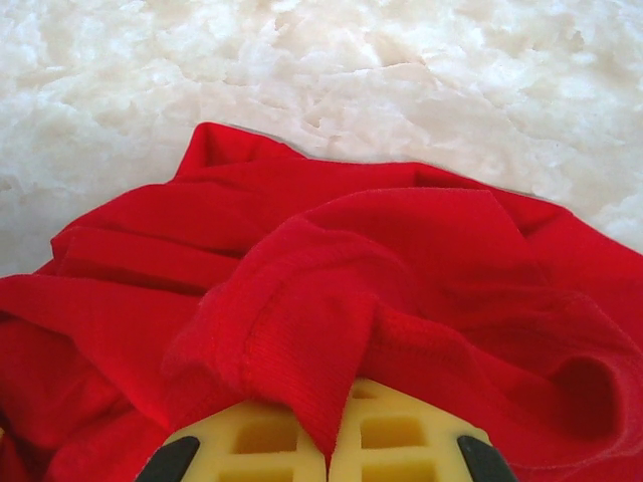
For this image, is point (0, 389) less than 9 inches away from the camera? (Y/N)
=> Y
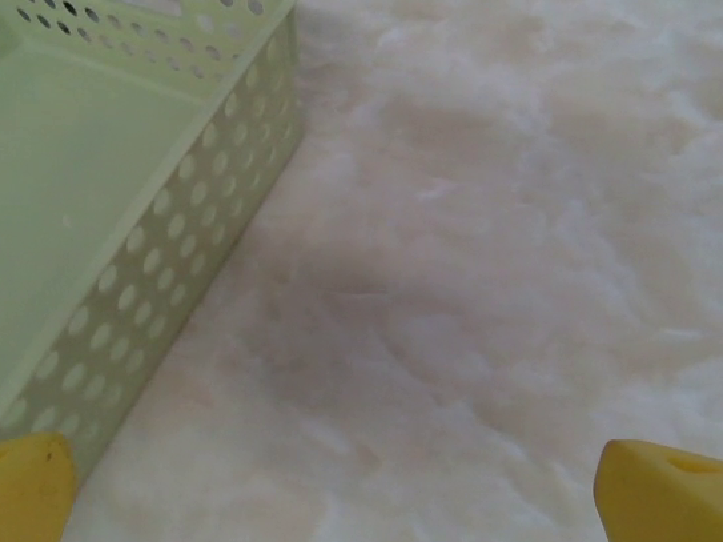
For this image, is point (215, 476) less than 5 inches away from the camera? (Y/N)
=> N
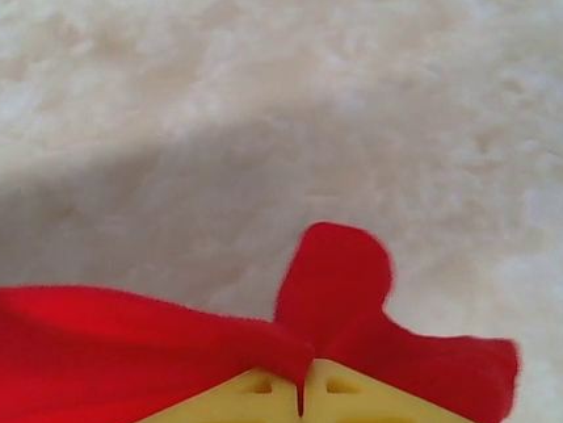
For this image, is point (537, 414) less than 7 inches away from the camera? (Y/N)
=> N
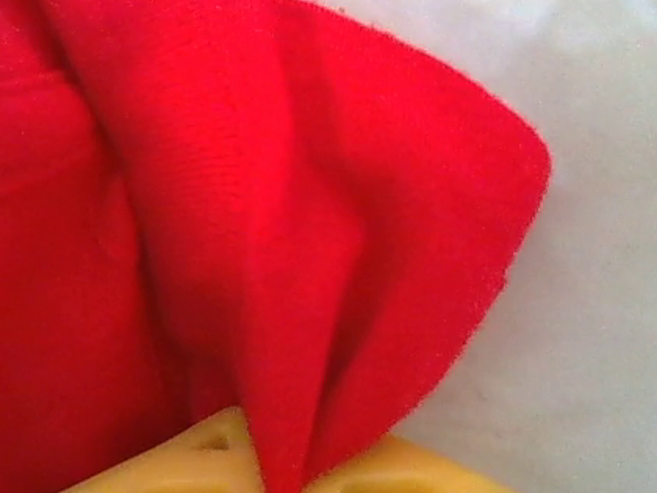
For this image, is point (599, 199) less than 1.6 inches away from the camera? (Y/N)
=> N
